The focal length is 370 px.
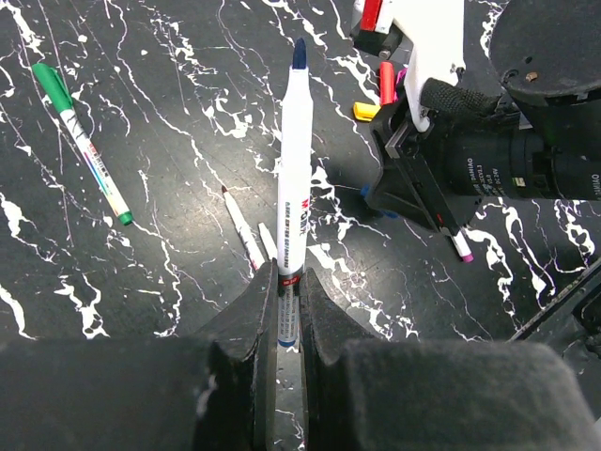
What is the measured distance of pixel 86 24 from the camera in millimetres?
303

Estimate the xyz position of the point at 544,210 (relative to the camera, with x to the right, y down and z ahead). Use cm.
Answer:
(26.6, -1.8, 38.8)

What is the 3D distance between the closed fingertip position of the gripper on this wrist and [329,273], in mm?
186

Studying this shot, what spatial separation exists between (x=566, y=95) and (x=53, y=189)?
1.069 feet

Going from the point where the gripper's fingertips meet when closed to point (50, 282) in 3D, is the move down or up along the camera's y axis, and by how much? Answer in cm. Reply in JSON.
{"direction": "down", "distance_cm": 2.3}

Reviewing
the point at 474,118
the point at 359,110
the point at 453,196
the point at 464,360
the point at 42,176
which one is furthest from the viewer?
the point at 359,110

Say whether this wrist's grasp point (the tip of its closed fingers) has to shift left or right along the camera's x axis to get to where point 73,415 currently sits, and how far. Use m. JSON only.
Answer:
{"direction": "left", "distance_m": 0.016}

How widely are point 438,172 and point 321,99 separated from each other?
16.4cm

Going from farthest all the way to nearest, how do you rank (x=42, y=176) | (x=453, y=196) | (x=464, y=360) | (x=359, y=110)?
1. (x=359, y=110)
2. (x=42, y=176)
3. (x=453, y=196)
4. (x=464, y=360)

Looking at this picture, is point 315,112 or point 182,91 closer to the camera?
point 182,91

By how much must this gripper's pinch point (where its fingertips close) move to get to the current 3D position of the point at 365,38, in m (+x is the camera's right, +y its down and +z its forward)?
(0.039, -0.117, 0.040)

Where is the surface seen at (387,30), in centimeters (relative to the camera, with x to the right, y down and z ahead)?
(4.6, -9.6, 17.9)

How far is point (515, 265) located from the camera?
1.229 feet

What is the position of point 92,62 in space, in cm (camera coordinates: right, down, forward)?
(-16.7, -13.7, 30.1)

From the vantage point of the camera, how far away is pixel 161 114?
0.310m

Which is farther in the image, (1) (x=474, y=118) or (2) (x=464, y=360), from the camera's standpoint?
(1) (x=474, y=118)

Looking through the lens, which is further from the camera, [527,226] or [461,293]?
[527,226]

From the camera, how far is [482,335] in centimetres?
36.0

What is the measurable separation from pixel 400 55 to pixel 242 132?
16.8 centimetres

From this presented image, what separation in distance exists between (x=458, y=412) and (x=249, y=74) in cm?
34.0

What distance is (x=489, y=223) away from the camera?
0.372m

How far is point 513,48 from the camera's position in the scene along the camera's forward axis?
12.9 centimetres

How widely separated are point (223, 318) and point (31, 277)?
0.862 ft

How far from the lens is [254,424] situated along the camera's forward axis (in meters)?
0.073

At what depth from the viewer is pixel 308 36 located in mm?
345

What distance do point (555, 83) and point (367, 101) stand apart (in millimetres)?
250

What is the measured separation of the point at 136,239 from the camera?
0.978 feet
